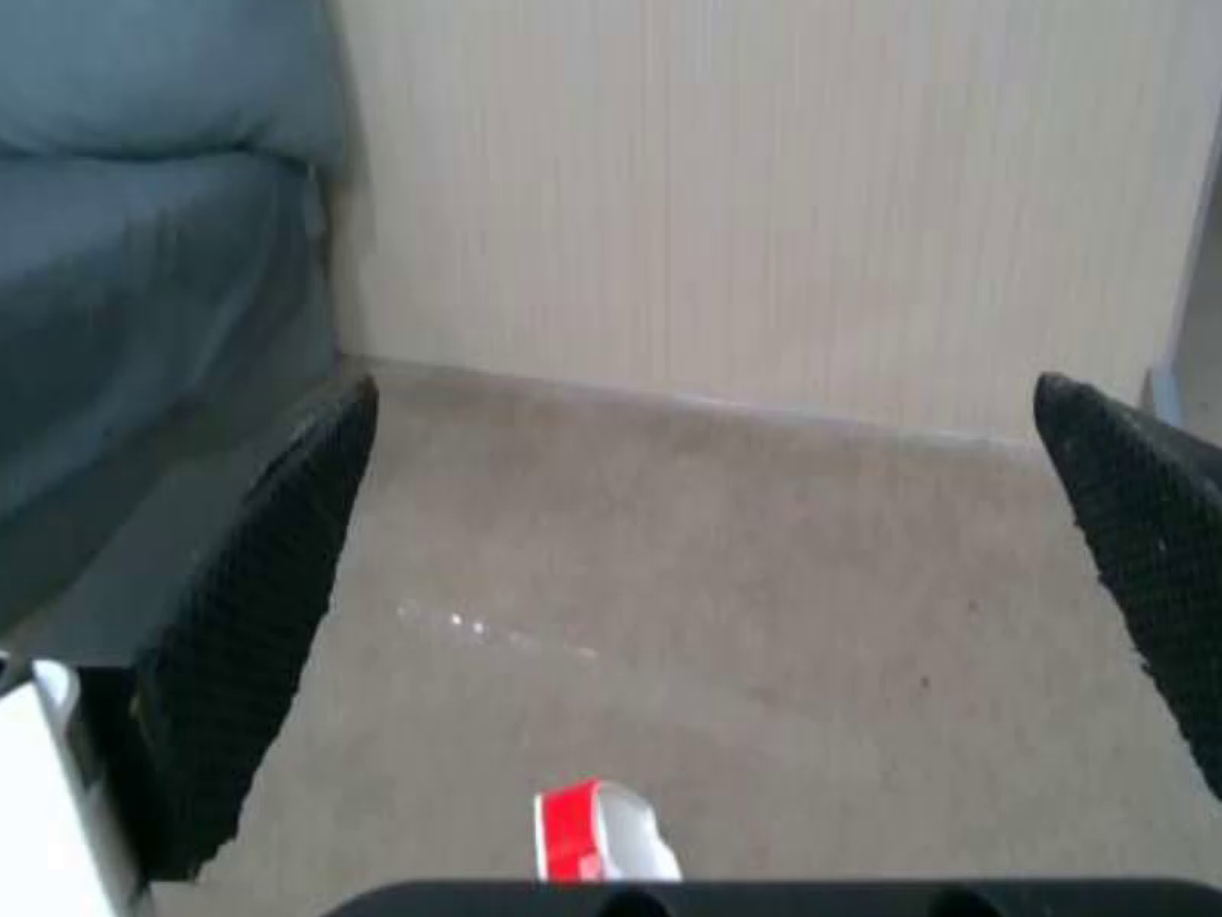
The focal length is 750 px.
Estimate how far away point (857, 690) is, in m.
0.727
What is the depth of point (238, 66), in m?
1.032
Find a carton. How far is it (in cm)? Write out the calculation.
Pixel: (599, 831)
Edges: (535, 832), (659, 829)
Apparent span = √((659 − 535)² + (832 − 829)²) = 124 px
True span ≈ 10.1 cm
Distance = focal length × true span ÷ apparent span = 750 × 10.1 ÷ 124 = 61.1 cm
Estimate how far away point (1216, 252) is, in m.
1.585
